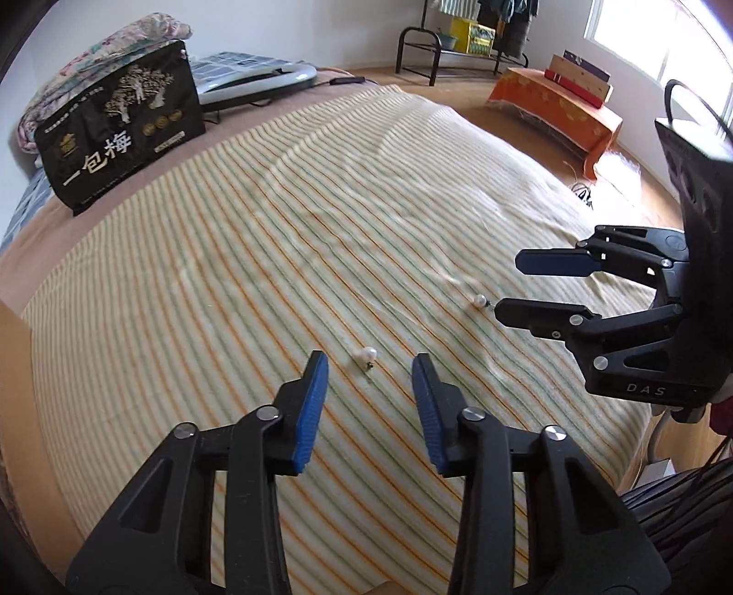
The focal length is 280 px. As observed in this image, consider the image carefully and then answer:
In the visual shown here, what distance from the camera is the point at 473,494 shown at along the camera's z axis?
48 mm

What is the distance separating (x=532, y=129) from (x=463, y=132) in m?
1.40

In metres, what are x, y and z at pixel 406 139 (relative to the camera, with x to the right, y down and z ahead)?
(0.044, -0.167, 0.284)

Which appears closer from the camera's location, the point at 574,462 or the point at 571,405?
the point at 574,462

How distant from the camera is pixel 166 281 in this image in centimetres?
16.7

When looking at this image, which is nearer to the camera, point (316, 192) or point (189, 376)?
point (189, 376)

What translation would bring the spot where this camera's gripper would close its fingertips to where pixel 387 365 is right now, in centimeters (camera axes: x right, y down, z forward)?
(1.1, 0.8, 2.0)

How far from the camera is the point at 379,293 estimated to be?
0.18m

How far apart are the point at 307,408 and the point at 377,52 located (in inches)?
89.24

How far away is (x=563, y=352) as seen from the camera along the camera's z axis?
15.9 centimetres

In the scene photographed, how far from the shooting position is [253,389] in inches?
5.37

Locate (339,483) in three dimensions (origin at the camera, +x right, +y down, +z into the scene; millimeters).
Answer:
(-14, 96, 114)

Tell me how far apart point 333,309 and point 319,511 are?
115 mm

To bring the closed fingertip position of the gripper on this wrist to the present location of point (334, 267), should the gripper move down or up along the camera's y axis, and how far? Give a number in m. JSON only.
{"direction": "up", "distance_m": 0.049}

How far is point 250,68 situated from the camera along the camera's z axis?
59.0 cm

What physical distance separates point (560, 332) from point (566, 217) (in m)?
0.20

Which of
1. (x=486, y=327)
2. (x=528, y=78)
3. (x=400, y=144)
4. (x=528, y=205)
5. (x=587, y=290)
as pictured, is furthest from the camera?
(x=528, y=78)

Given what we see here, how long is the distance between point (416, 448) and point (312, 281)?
11.6 cm

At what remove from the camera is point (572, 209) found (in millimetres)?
254

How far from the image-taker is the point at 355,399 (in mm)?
139

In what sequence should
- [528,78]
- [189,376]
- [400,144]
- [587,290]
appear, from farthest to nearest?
[528,78] → [400,144] → [587,290] → [189,376]

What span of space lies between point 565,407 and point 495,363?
0.204 ft

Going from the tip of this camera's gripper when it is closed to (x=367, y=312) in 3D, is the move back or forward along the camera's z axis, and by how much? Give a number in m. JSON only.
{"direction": "forward", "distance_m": 0.038}

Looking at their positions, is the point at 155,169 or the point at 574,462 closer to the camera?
the point at 574,462

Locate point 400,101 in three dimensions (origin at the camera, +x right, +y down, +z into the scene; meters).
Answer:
(0.050, -0.280, 0.354)

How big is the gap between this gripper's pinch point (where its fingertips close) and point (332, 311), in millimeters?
47

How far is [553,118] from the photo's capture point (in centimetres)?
103.4
